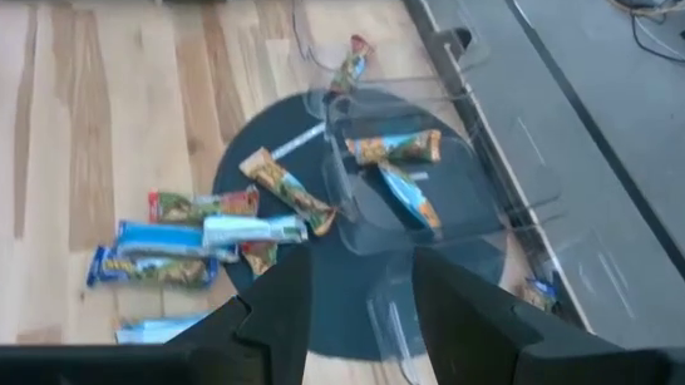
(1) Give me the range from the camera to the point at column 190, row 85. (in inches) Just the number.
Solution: 21.7
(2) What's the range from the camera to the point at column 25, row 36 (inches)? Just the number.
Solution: 20.9
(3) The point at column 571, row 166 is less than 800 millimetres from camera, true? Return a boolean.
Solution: False
